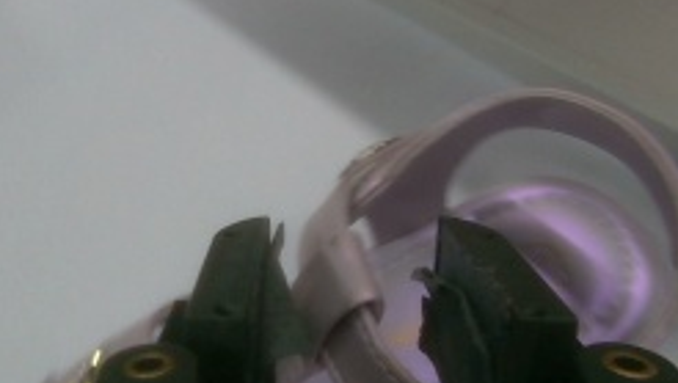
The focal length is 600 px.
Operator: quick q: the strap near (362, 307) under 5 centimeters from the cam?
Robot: no
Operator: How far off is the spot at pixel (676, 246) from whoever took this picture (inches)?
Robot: 6.4 inches
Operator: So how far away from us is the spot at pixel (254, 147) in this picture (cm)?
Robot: 20.8 centimeters
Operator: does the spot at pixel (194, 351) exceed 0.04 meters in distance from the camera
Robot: yes
